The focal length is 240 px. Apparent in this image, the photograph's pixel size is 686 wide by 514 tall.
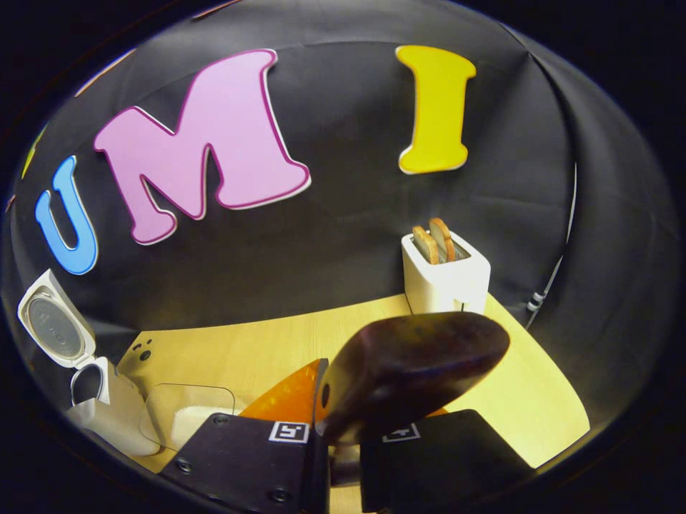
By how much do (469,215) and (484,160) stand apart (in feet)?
0.476

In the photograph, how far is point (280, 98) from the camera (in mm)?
245

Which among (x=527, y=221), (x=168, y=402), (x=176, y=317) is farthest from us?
(x=176, y=317)

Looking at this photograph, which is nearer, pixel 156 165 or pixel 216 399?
pixel 156 165

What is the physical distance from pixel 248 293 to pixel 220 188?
283 millimetres

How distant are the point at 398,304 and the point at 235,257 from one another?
38.3 centimetres

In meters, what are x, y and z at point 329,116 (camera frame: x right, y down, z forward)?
(-0.018, -0.239, 0.281)

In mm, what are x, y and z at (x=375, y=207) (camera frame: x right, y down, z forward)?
(60, -104, 413)

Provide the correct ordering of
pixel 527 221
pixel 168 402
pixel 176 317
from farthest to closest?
1. pixel 176 317
2. pixel 527 221
3. pixel 168 402

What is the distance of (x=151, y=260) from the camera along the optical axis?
1.178 ft

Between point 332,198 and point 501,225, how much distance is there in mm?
395

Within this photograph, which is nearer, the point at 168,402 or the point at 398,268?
the point at 168,402

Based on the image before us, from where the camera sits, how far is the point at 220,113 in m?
0.229

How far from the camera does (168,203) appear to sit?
29.1 cm

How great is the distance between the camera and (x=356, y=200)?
0.396 meters

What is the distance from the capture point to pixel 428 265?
1.201 feet

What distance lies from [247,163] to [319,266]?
271 millimetres

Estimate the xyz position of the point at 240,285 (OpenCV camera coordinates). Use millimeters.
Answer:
(-225, 71, 466)

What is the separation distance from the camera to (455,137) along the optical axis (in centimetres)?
33.8

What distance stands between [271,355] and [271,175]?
0.408 meters

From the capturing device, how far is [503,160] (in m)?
0.358

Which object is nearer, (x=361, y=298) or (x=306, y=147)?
(x=306, y=147)

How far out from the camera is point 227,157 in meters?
0.276
